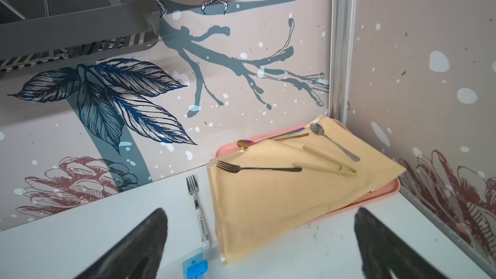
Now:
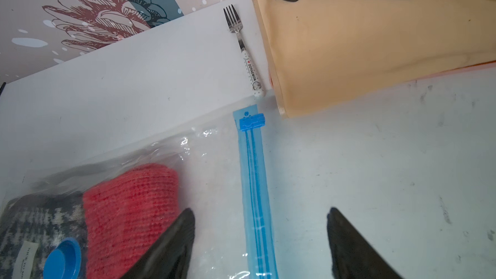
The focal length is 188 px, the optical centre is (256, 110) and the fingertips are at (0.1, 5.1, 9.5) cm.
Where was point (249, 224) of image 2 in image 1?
out of view
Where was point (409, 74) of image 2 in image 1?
[301, 220]
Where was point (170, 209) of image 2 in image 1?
out of view
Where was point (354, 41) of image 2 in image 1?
[271, 198]
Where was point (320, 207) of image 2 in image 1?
out of view
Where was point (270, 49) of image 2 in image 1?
[217, 207]
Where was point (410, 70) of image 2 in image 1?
[301, 217]
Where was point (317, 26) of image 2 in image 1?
[249, 189]
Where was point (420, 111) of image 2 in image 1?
[314, 246]
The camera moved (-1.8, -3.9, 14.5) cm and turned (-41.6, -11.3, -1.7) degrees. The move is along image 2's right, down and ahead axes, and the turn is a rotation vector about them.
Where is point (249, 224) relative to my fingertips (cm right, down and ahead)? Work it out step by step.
Same point in image 1: out of view, so can't triangulate
Estimated depth: about 19.6 cm
Right of the camera: about -0.7 cm
Down from the camera: about 11.1 cm
From the fingertips = (right, down, depth) - fingertips = (-0.7, 11.1, 19.6) - (0.1, 5.1, 9.5) = (-0.8, 6.0, 10.1) cm
Would closing now pinch that exact spot? no
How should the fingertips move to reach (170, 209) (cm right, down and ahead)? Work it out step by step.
Same point in image 1: out of view, so can't triangulate
Estimated depth: about 22.1 cm
Right of the camera: about -10.2 cm
Down from the camera: about 10.9 cm
From the fingertips = (right, down, depth) - fingertips = (-10.2, 10.9, 22.1) - (0.1, 5.1, 9.5) = (-10.3, 5.8, 12.6) cm
Would closing now pinch that exact spot? no
